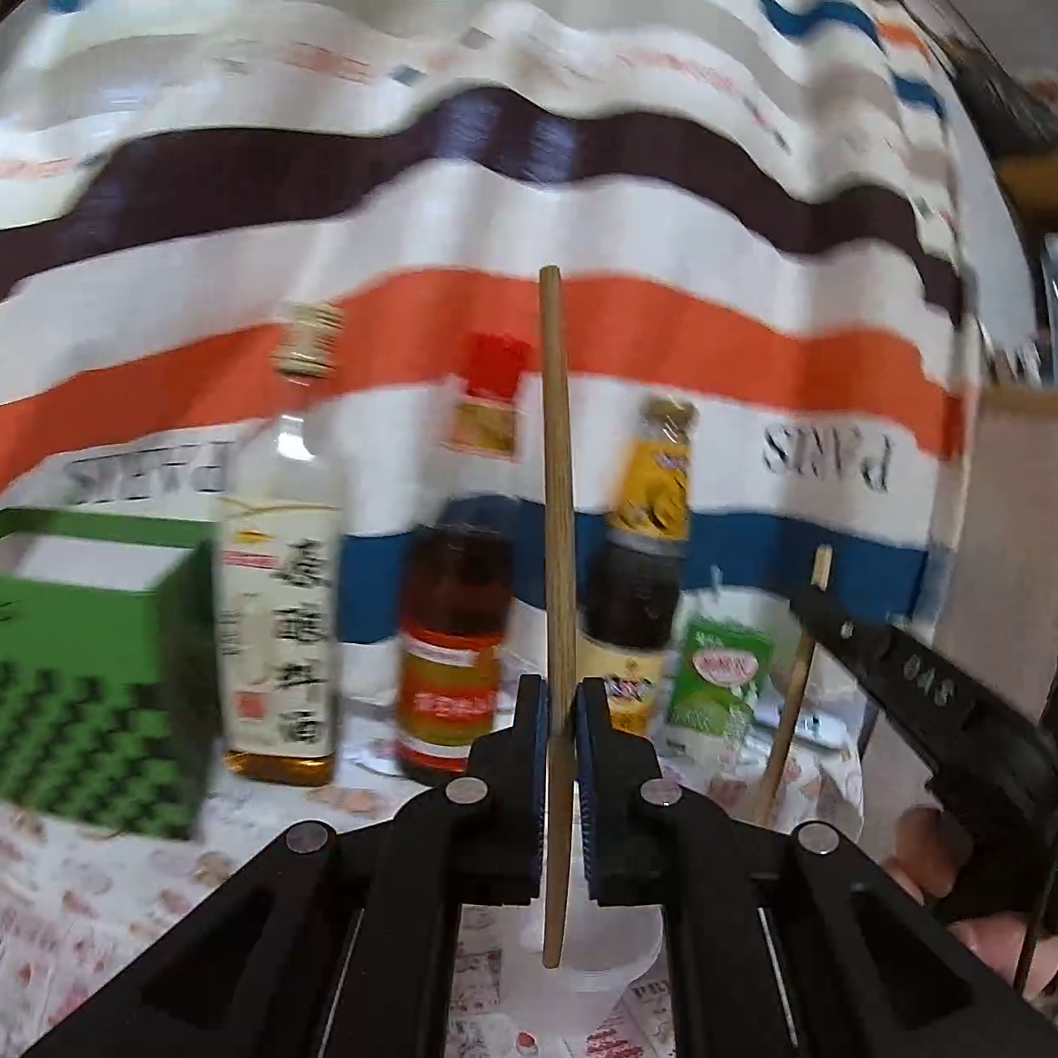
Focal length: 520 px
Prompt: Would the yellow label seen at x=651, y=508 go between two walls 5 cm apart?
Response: yes

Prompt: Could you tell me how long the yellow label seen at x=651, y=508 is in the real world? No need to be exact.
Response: I make the yellow label seen at x=651, y=508 about 5 cm.

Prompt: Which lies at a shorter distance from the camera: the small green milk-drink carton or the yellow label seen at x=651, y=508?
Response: The yellow label sits closer.

